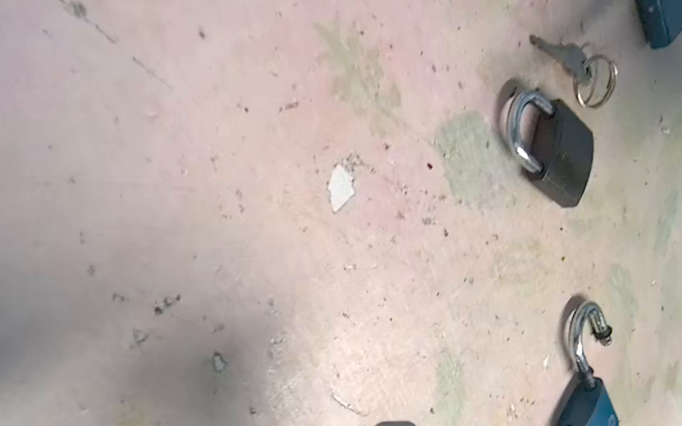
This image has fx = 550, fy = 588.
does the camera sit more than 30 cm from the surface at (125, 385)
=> no
